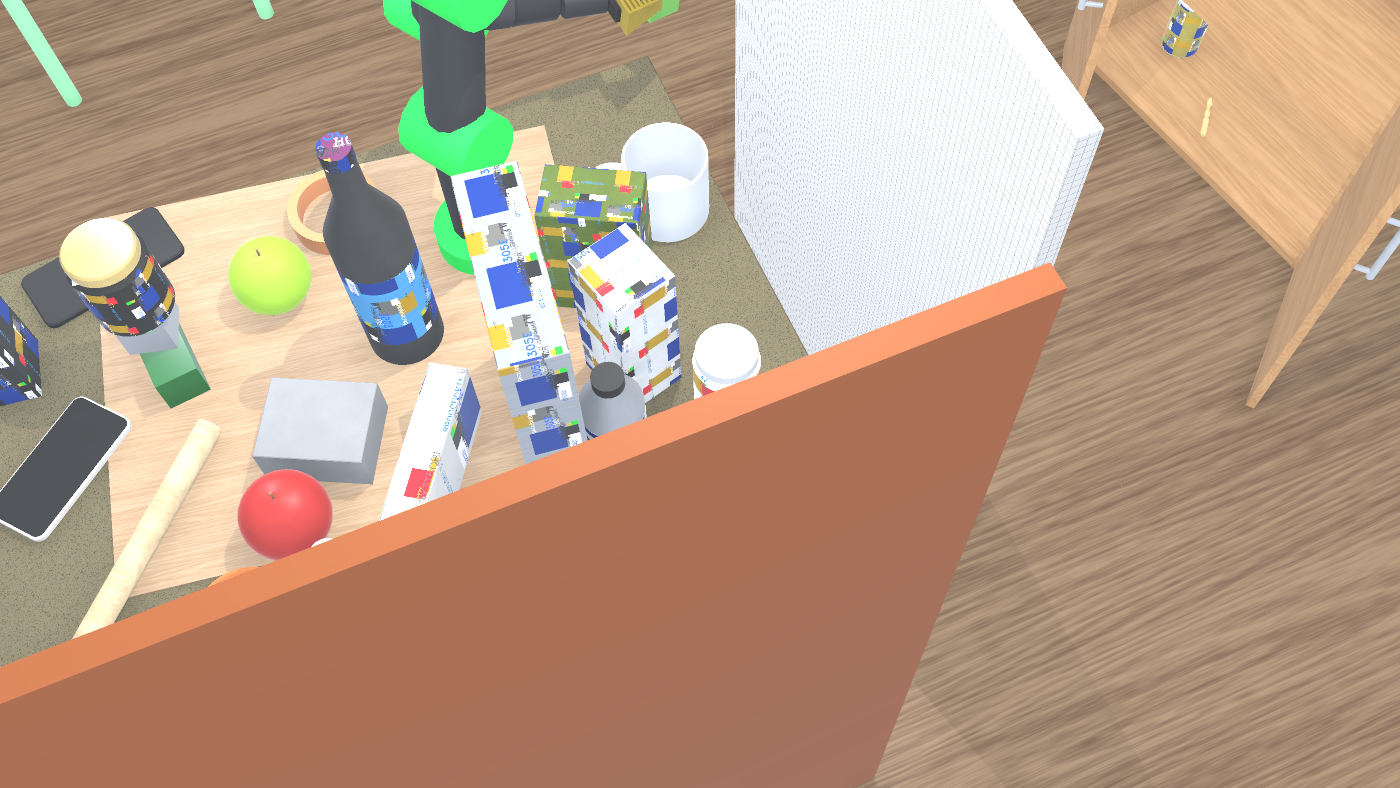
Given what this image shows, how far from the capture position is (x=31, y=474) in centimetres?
135.1

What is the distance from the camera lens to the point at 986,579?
6.834ft

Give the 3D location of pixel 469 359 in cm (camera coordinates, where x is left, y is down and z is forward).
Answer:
(23.2, -3.5, 141.1)

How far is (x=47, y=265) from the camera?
1.465m

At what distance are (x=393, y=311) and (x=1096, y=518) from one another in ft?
4.028

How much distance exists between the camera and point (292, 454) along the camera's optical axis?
130.9 cm

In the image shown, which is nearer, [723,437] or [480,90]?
[723,437]

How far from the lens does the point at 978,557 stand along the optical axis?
2.100 meters

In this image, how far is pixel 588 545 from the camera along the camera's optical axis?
86.6 centimetres

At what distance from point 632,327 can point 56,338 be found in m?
0.626

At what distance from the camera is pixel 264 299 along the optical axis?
1389 mm

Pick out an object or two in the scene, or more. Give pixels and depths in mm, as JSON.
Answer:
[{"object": "jar", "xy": [117, 277], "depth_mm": 1248}, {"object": "box", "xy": [435, 440], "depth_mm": 1269}]

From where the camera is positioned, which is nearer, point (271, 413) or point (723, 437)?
point (723, 437)

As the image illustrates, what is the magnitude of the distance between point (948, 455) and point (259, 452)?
668 mm

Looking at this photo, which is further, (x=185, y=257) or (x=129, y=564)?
(x=185, y=257)

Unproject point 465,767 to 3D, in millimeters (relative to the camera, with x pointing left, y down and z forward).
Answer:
(191, 304, 1142)

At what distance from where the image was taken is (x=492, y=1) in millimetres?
1190

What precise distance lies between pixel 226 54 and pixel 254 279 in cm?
138.8
